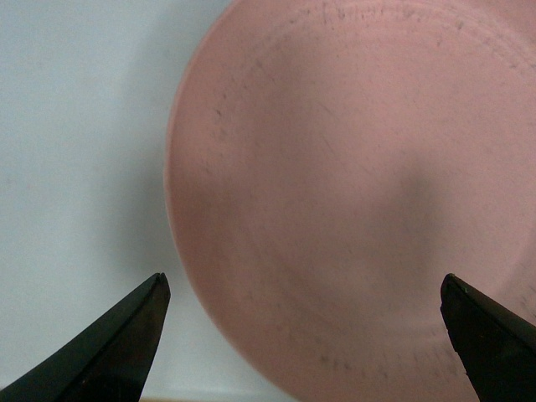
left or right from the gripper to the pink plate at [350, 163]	right
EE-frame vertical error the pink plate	0.8 cm up
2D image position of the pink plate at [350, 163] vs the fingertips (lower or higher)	higher
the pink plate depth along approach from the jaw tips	6.9 cm
